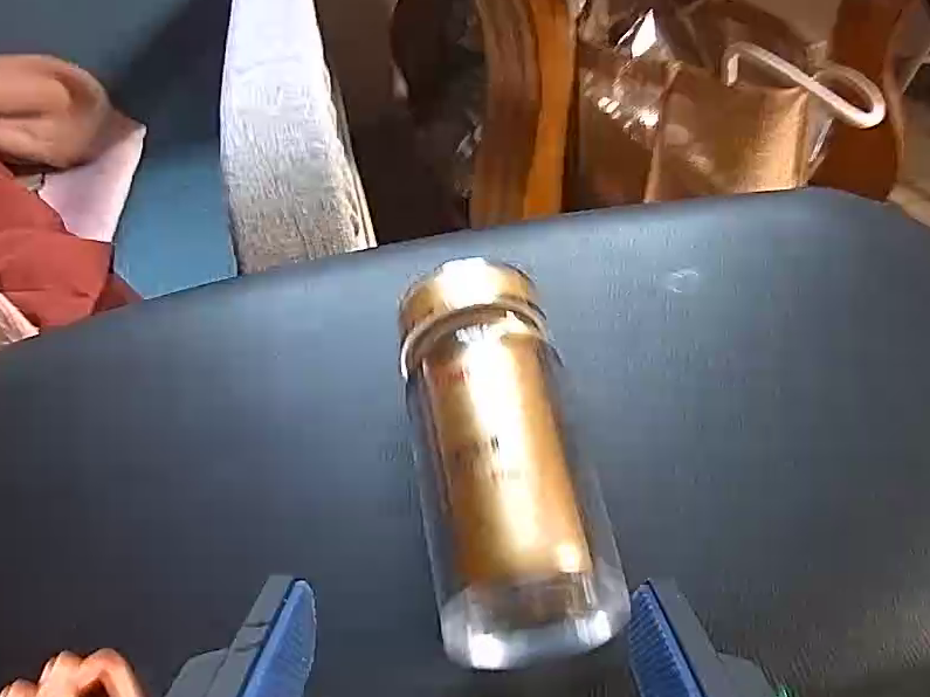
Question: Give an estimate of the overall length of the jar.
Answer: 11.4 cm

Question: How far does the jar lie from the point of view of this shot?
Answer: 16.4 cm

